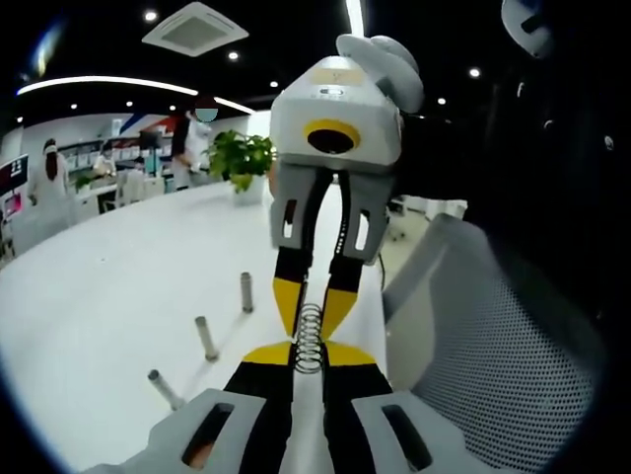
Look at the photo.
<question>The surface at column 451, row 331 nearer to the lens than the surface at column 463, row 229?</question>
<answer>Yes</answer>
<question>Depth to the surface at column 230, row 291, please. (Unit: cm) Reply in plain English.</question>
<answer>The camera sees the surface at column 230, row 291 at a depth of 30.1 centimeters.</answer>
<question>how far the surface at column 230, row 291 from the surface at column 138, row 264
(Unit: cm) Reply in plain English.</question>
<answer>The distance of the surface at column 230, row 291 from the surface at column 138, row 264 is about 24.3 centimeters.</answer>
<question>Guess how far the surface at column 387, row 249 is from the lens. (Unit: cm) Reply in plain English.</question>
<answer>The distance between the camera and the surface at column 387, row 249 comes out to 254.1 centimeters.</answer>
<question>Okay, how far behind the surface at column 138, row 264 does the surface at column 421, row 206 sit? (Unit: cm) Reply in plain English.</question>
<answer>In this image, the surface at column 421, row 206 is behind the surface at column 138, row 264 by roughly 368.6 centimeters.</answer>
